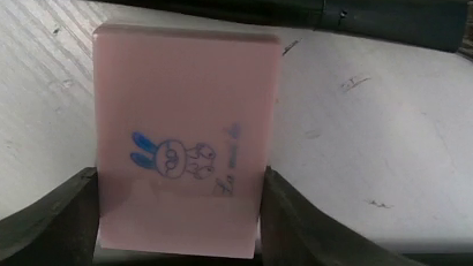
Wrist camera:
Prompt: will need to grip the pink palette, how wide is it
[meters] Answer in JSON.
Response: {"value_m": 0.051}

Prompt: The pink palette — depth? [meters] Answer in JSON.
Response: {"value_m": 0.128}

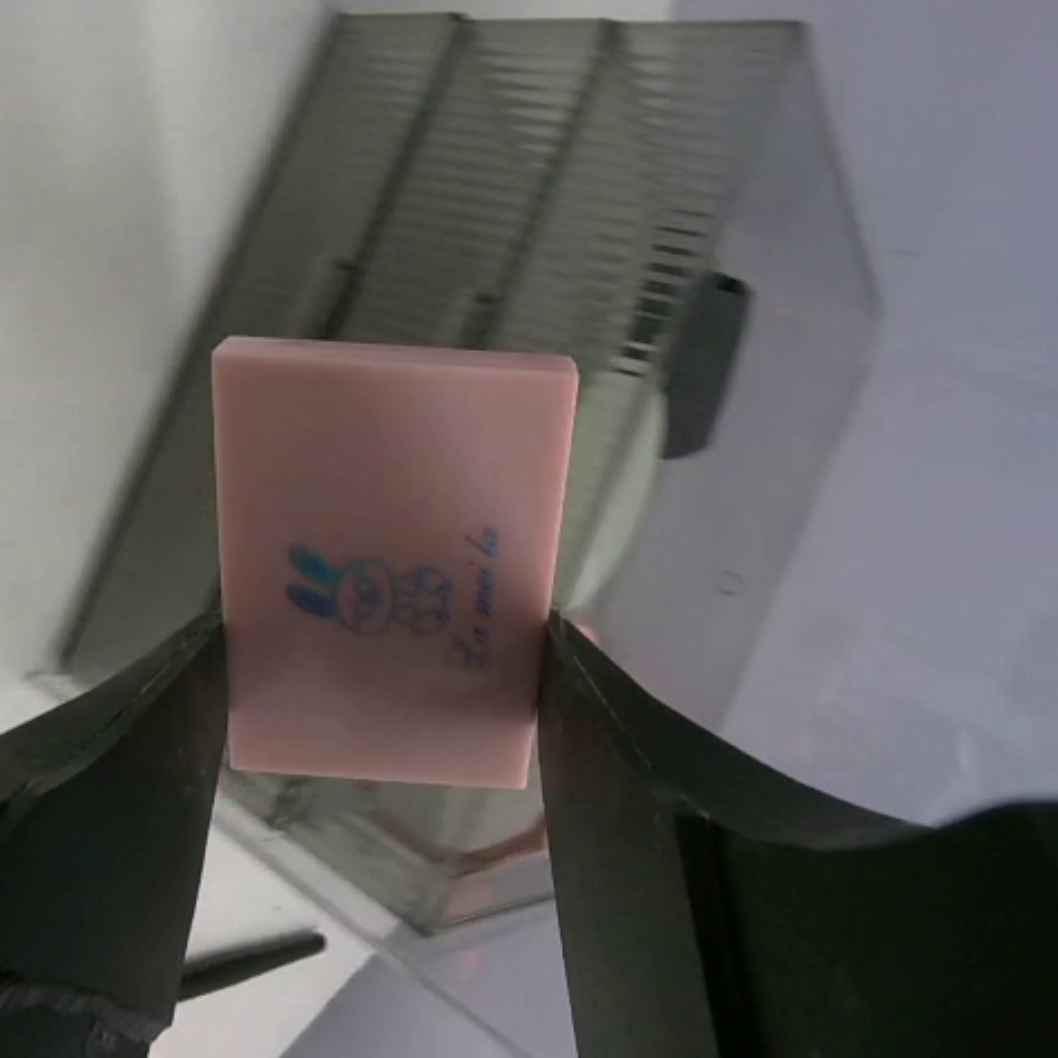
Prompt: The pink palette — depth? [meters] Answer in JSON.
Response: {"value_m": 0.131}

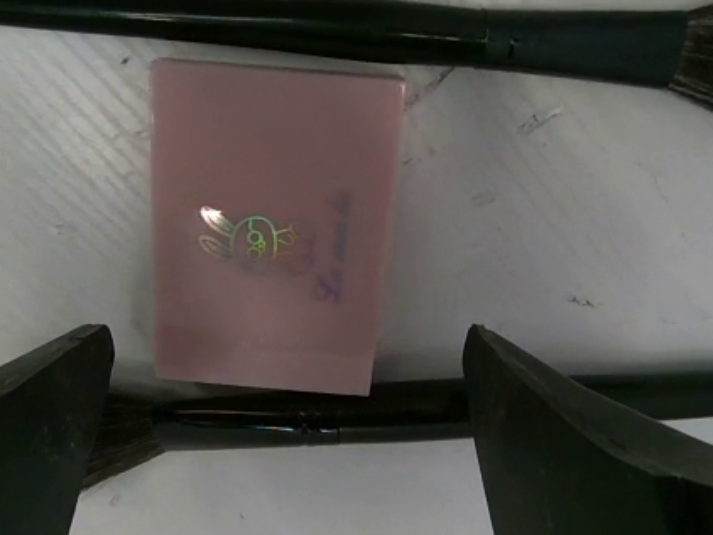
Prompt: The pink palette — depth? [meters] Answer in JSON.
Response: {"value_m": 0.139}

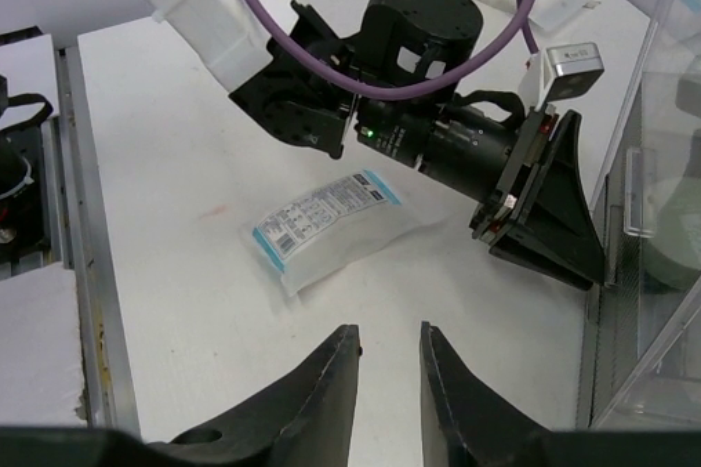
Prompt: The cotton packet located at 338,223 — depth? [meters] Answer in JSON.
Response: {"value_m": 0.469}

